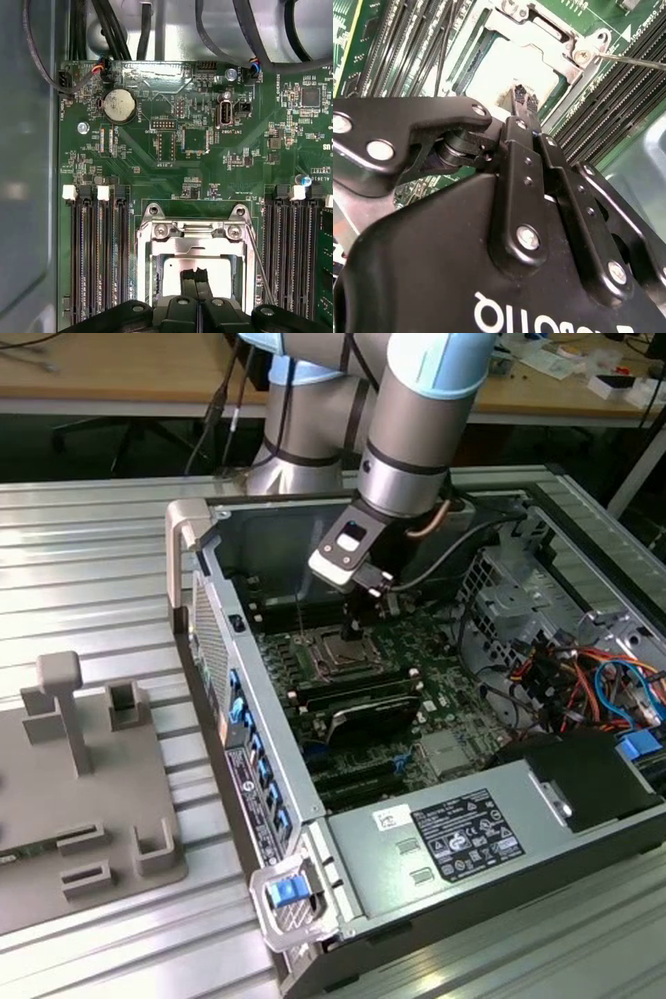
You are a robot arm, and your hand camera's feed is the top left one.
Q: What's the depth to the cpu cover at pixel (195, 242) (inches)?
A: Around 6.7 inches.
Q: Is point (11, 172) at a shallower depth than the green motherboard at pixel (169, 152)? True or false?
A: true
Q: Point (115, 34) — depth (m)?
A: That's 0.187 meters.
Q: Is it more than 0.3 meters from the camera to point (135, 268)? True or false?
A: false
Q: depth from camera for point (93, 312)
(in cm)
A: About 17.3 centimeters from the camera.
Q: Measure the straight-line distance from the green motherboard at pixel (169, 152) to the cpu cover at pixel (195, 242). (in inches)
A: 2.3 inches or so.
